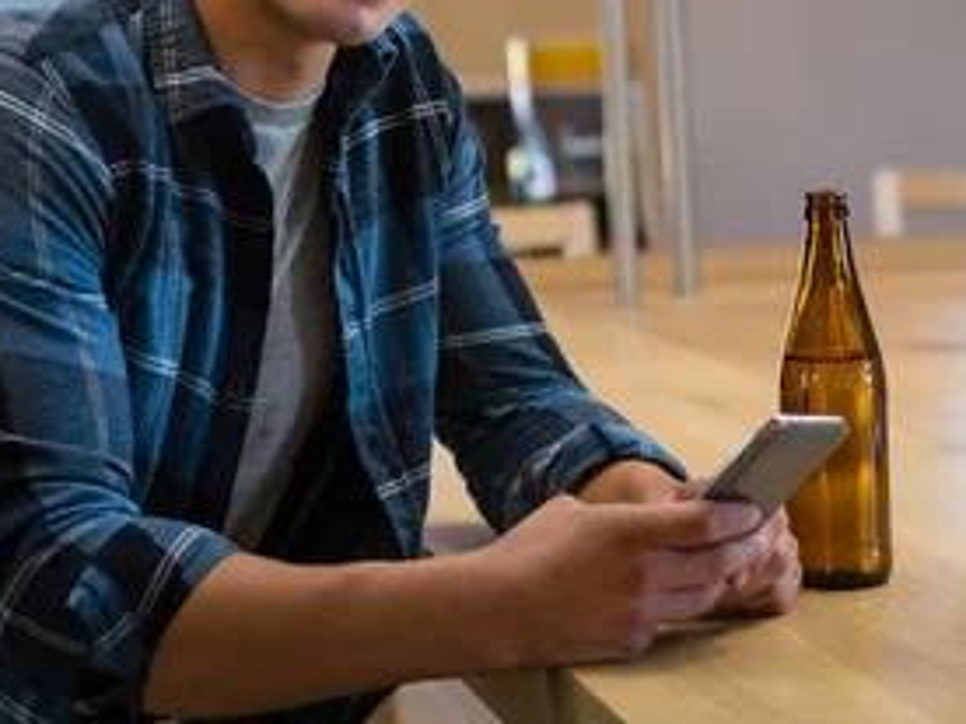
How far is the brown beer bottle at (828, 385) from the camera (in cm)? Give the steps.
Endpoints: (823, 189), (841, 590)
Real size ≈ 20.2 cm
Apparent size = sqrt((841 - 823)^2 + (590 - 189)^2) = 401 px
Focal length ≈ 2630 px
Distance from the camera = focal length * real size / apparent size = 2630 * 20.2 / 401 = 132.5 cm
